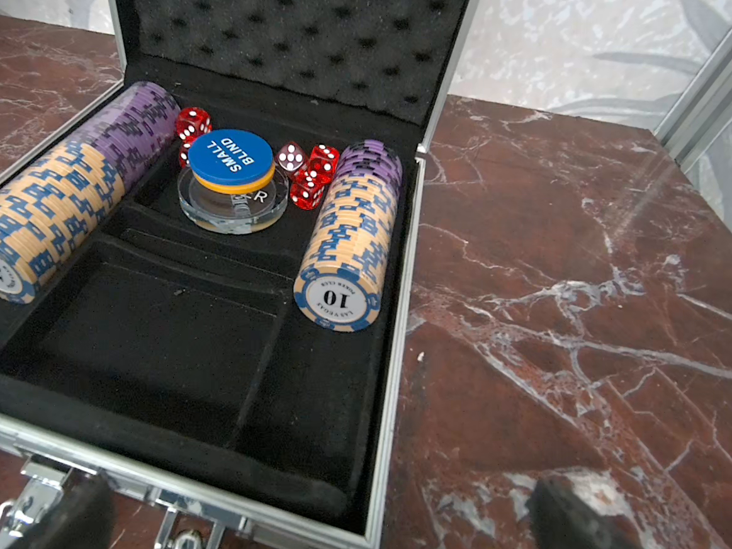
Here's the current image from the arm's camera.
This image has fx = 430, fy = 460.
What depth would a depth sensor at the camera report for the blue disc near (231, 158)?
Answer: 24.6 centimetres.
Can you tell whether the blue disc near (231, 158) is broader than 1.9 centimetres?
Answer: Yes.
